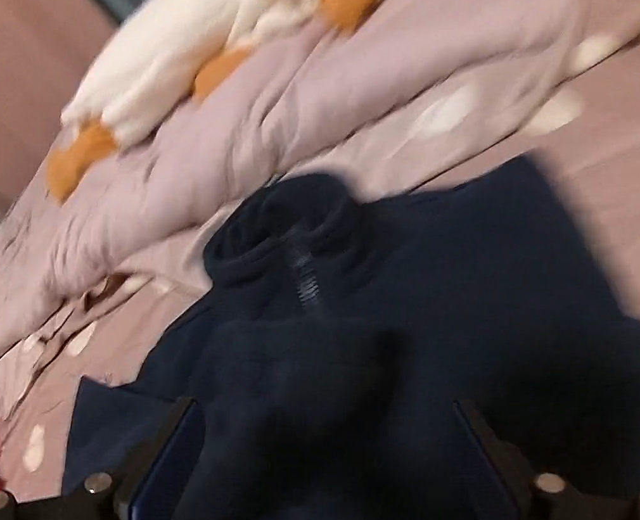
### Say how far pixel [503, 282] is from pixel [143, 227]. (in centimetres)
A straight line from pixel [503, 282] to pixel [143, 227] would be 33.5 centimetres long.

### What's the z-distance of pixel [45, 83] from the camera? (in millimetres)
From the lens, pixel [45, 83] is about 910 millimetres away.

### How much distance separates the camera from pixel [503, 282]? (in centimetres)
Seen from the camera, pixel [503, 282] lies at a depth of 19.6 centimetres.

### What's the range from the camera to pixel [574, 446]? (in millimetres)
Along the camera's viewing axis, pixel [574, 446] is 131 millimetres out.

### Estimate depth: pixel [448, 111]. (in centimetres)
From the viewpoint of this photo, pixel [448, 111] is 30.7 centimetres away.

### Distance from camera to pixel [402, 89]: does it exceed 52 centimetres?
no

